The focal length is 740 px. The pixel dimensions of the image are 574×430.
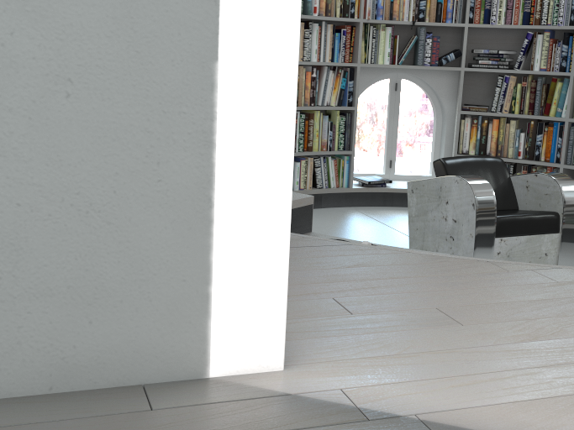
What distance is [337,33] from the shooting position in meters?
6.40

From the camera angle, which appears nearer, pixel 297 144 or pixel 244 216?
pixel 244 216

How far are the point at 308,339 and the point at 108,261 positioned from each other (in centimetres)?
56

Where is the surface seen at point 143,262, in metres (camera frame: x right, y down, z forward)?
(-0.27, 0.09, 1.42)

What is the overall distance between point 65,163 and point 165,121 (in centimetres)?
20

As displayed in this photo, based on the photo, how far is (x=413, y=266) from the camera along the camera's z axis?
2.39 meters

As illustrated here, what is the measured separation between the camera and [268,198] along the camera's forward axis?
1476mm

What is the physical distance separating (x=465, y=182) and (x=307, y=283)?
251 cm

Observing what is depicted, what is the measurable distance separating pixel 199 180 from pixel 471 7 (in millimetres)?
5624

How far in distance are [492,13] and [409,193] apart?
2354mm

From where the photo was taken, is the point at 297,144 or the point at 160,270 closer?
the point at 160,270

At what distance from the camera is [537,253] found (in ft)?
15.2

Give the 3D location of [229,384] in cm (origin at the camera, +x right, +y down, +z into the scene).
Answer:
(-12, 34, 149)

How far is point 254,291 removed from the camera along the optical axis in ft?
4.95

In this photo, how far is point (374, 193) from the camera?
6.78 meters

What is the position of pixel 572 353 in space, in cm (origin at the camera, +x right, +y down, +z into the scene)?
(66, 32, 175)

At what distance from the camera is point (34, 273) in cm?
135

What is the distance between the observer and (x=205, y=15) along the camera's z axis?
136cm

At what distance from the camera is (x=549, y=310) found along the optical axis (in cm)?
204

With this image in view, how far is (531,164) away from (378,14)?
6.10 feet

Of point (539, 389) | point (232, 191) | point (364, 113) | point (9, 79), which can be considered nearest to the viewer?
point (9, 79)

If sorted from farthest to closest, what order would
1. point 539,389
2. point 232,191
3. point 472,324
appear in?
point 472,324 → point 539,389 → point 232,191

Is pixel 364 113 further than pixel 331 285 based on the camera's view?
Yes
